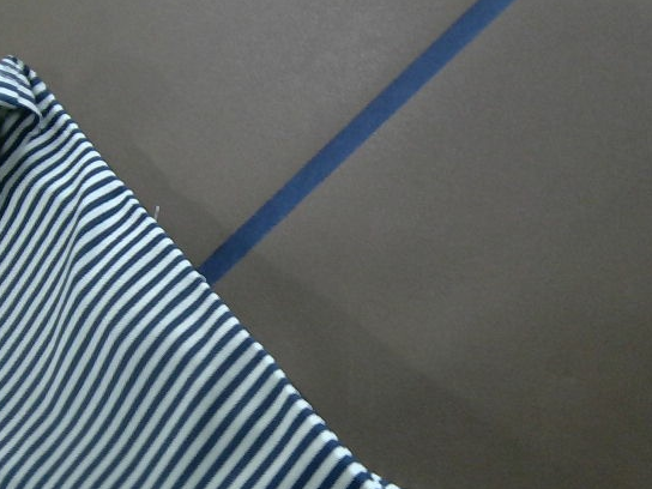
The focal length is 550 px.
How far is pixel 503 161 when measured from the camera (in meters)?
0.20

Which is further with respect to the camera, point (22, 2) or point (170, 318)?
point (22, 2)

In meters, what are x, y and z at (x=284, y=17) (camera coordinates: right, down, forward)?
(-0.017, -0.095, 0.231)

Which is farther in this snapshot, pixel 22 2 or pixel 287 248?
pixel 22 2

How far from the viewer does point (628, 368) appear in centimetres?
17.2

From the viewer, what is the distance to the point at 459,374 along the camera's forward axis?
185mm

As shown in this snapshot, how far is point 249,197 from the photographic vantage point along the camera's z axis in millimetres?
220

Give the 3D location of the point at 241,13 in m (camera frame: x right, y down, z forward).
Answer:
(-0.036, -0.099, 0.238)

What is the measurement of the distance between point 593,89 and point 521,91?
0.078 feet

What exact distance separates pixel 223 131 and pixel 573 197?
136 millimetres

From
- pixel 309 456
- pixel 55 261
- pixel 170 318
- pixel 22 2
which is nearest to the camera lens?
pixel 309 456

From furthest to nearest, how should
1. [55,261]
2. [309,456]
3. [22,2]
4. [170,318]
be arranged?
1. [22,2]
2. [55,261]
3. [170,318]
4. [309,456]

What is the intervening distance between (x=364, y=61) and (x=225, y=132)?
2.48 inches

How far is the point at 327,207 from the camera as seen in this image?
8.25 inches

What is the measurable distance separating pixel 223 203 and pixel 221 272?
28mm

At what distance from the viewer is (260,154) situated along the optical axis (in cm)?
22.2

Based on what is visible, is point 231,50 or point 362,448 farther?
point 231,50

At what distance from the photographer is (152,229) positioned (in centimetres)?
21.3

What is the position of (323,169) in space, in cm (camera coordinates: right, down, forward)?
(-0.1, -2.9, 21.3)

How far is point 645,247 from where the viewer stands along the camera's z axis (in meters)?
0.18

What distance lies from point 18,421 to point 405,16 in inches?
8.57

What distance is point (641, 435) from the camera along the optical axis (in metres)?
0.17

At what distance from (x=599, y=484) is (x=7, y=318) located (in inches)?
8.95
